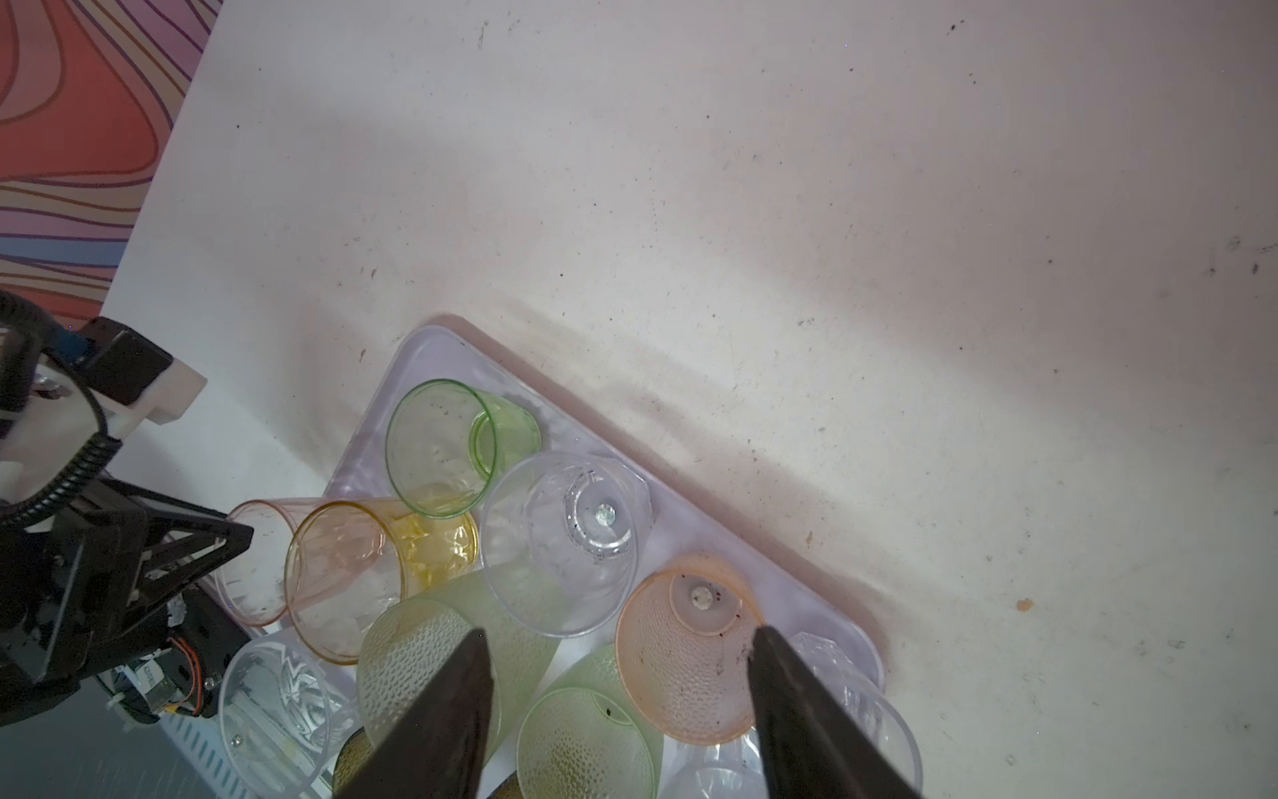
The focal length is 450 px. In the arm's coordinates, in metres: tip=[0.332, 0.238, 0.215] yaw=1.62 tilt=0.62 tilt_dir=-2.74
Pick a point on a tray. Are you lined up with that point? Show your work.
Tray: at (436, 353)
Spot straight below the gripper: (696, 521)
Error right in the picture ≈ -0.199 m
Error up in the picture ≈ 0.112 m
Picture right, in the arm's axes = (cos(yaw), sin(yaw)) = (cos(1.62), sin(1.62)) = (-0.049, 0.999)
Picture up, in the arm's axes = (-sin(yaw), cos(yaw)) = (-0.999, -0.049)
Move = error right × picture right + error up × picture up = -0.199 × (-0.049, 0.999) + 0.112 × (-0.999, -0.049) = (-0.102, -0.204) m
Goal = tip + move = (0.332, 0.238) + (-0.102, -0.204) = (0.230, 0.034) m
Length of the move = √((-0.102)² + (-0.204)²) = 0.228 m
Lined up (within 0.02 m)? 0.228 ≥ 0.02, so no
